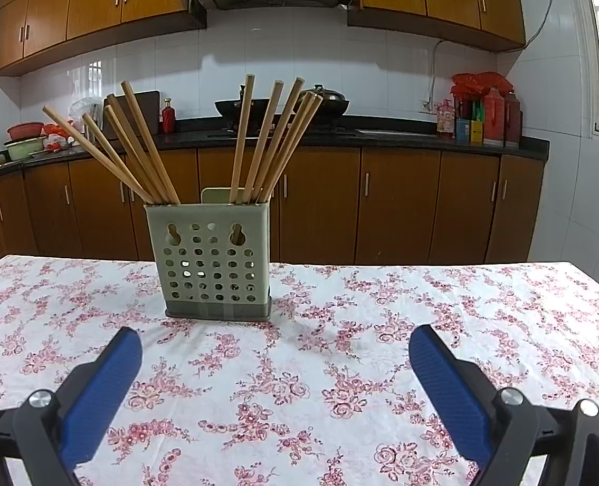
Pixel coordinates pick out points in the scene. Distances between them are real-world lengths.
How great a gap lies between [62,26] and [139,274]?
1.925 metres

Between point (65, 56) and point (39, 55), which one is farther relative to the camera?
point (65, 56)

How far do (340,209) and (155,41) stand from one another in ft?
5.180

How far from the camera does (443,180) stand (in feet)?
4.840

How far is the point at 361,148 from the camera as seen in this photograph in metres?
1.414

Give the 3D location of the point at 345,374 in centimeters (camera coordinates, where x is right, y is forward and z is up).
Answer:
(4.5, 28.8, -12.4)

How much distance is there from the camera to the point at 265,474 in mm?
186

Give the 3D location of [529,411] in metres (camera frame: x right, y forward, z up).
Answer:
(0.061, 0.060, -0.043)

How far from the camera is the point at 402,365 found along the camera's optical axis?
11.67 inches

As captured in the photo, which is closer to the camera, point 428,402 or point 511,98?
point 428,402

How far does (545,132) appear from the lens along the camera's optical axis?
1405mm

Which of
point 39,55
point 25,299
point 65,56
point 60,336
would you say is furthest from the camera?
point 65,56

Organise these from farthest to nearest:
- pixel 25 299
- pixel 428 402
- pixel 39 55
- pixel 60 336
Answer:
pixel 39 55 > pixel 25 299 > pixel 60 336 > pixel 428 402

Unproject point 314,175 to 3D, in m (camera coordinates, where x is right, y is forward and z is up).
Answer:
(0.069, 1.451, 0.305)

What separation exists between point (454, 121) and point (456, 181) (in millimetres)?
576

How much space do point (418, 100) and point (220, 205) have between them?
195.7 cm

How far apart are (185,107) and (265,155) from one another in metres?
1.835

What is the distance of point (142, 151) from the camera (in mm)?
272

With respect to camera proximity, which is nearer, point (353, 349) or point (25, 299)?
point (353, 349)

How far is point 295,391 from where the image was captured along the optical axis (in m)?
0.266

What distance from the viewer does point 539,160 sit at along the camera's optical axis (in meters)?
1.438

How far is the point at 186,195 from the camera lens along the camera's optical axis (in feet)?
4.768

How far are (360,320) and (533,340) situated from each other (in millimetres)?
230
